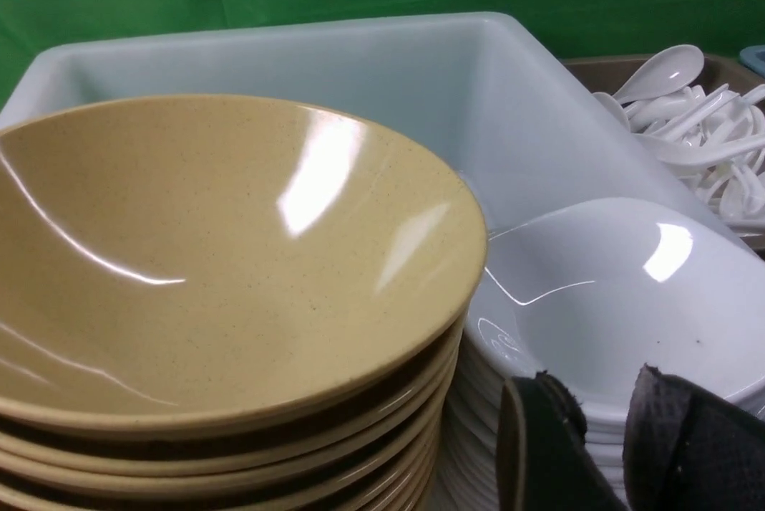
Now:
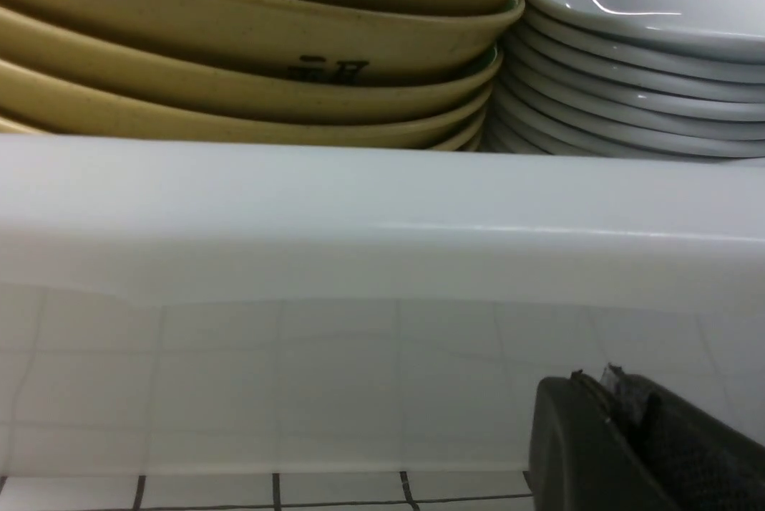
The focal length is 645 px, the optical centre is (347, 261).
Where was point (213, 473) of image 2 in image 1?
out of view
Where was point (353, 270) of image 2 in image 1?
out of view
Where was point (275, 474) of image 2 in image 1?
out of view
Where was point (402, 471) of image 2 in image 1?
out of view
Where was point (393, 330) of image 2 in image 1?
out of view
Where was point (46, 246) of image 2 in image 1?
out of view
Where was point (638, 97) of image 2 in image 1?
hidden
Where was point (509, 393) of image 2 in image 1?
out of view
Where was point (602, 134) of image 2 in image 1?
hidden
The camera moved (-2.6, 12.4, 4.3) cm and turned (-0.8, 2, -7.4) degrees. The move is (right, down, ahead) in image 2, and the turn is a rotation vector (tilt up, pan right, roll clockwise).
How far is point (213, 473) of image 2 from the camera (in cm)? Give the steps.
In image 1: out of view, so can't triangulate
Depth by eye ≈ 25.0 cm
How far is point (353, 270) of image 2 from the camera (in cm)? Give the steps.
In image 1: out of view, so can't triangulate
Depth by eye ≈ 13.1 cm
